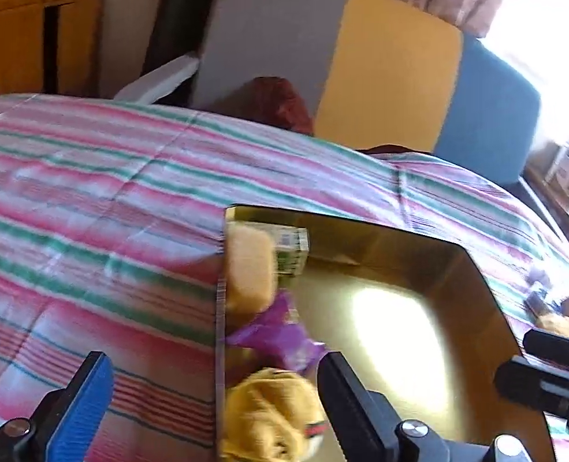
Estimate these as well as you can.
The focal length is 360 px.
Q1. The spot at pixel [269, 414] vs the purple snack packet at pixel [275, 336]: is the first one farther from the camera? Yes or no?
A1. No.

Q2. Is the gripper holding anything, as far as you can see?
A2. No, nothing can be seen held in the gripper, which is over the bin and the striped surface.

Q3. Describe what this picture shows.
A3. A robot's dark gripper is over an open brown bin with a few small colourful items along its left side, set on a surface covered with a pink, white and green striped cloth.

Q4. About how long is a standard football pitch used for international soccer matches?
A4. It is usually about 100 to 110 metres long.

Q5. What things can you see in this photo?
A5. There is a brown bin with a tan item, a small green and white item, a purple item and a crumpled yellow item in it, plus a striped cloth, dark gripper parts and some small items at the right edge.

